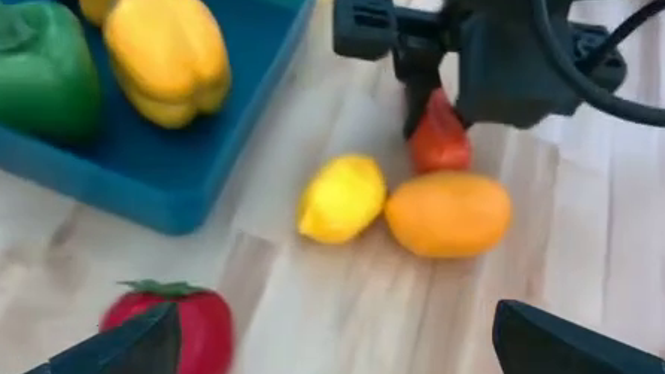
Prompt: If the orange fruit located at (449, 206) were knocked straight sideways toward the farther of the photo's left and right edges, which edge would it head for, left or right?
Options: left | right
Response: left

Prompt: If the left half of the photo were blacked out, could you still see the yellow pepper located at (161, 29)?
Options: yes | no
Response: no

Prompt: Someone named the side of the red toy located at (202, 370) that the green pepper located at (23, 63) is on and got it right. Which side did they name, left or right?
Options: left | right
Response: left

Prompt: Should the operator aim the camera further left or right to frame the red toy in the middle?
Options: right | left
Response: left

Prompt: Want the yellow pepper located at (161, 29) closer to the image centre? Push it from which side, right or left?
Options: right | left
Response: left

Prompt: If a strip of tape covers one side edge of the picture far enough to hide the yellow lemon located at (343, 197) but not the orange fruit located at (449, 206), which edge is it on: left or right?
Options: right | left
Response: left

